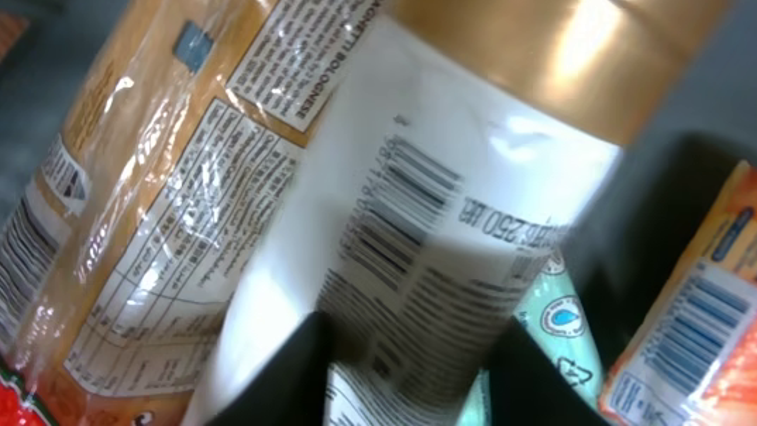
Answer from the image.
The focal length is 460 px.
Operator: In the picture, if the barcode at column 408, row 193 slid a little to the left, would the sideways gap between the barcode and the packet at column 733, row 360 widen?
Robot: yes
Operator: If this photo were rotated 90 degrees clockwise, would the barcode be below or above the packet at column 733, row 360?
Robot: above
